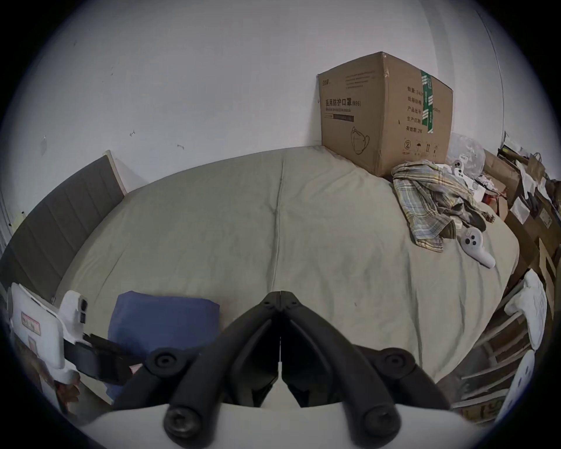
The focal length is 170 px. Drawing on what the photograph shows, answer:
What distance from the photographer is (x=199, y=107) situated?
0.751 metres

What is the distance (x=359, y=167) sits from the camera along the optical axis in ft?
2.079

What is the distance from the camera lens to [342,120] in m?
0.697

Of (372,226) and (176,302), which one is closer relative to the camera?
(176,302)

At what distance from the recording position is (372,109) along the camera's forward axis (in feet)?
1.544

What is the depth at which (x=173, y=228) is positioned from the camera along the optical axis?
1.373ft

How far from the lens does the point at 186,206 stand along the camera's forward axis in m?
0.518

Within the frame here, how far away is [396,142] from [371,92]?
0.214 m

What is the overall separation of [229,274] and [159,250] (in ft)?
0.742

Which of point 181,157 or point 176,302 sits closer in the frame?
point 176,302

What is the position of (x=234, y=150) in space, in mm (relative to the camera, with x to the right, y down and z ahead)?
(-292, -471, 958)

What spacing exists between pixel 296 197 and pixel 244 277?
0.284 meters

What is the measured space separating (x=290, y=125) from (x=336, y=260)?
37.35 inches

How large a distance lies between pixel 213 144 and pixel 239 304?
984 mm

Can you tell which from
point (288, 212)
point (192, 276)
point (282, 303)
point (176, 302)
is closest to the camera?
point (282, 303)

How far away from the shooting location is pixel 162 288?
0.259m

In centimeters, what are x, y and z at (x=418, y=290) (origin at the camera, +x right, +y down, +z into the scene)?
(23.6, 11.2, 20.4)

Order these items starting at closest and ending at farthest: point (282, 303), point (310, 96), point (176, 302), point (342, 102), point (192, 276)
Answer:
point (282, 303)
point (176, 302)
point (192, 276)
point (342, 102)
point (310, 96)

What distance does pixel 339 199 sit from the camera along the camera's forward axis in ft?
1.461

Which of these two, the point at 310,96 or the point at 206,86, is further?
the point at 310,96

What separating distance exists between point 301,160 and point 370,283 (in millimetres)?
651

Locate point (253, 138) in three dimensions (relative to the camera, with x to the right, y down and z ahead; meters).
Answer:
(-0.169, -0.538, 0.941)

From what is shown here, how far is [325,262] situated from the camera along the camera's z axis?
0.933ft
